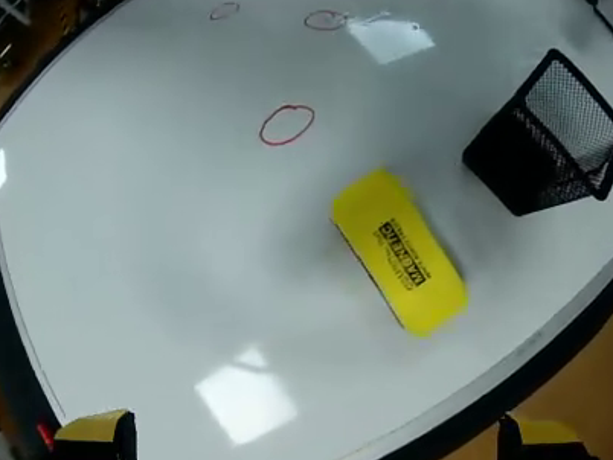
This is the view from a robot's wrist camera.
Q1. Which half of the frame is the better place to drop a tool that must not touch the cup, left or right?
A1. left

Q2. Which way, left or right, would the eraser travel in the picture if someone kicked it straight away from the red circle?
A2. right

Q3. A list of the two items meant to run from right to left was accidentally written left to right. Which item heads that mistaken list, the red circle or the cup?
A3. the red circle

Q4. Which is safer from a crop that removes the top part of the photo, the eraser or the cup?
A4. the eraser

